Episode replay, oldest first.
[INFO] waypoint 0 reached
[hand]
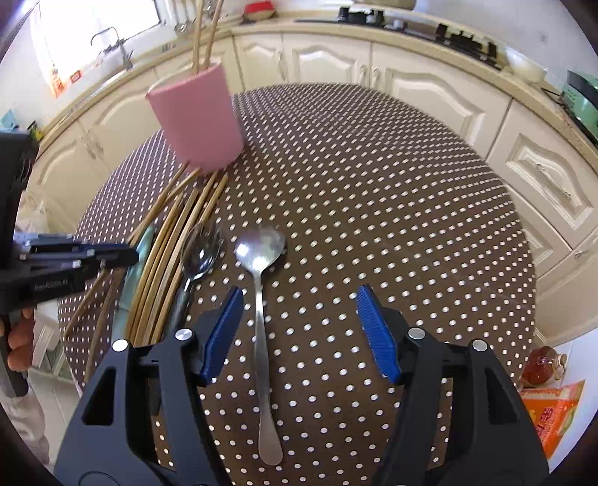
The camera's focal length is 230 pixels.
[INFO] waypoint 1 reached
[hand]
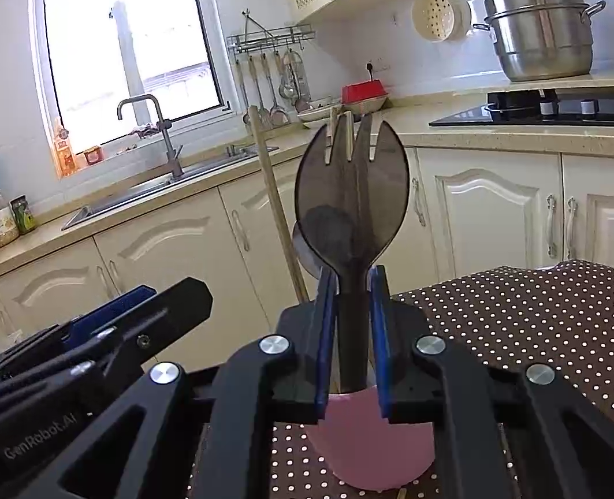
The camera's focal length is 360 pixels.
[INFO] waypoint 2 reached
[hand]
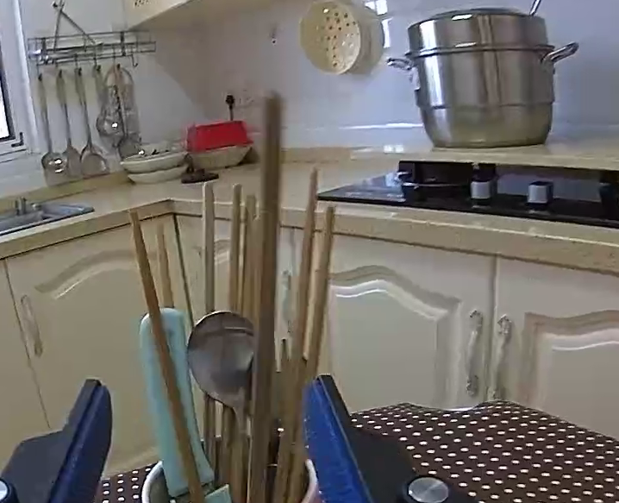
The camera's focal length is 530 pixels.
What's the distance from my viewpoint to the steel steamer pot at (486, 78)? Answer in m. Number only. 0.867
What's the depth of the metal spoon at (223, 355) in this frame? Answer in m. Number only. 0.253
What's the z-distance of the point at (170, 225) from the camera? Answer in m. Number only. 1.252
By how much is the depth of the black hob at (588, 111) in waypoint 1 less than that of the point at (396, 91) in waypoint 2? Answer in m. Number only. 0.929
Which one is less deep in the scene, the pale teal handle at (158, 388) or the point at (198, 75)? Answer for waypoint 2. pale teal handle at (158, 388)
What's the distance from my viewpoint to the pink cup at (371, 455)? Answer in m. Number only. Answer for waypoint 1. 0.173
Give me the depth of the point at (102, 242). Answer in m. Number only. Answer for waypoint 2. 1.137
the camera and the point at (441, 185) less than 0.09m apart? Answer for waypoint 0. No
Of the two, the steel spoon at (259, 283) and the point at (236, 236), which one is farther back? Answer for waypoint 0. point at (236, 236)
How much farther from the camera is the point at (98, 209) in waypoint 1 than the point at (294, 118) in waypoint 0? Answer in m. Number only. 0.927
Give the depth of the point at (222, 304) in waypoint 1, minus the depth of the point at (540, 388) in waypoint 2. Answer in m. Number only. 0.460
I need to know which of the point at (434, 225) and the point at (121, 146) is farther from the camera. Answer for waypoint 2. point at (121, 146)
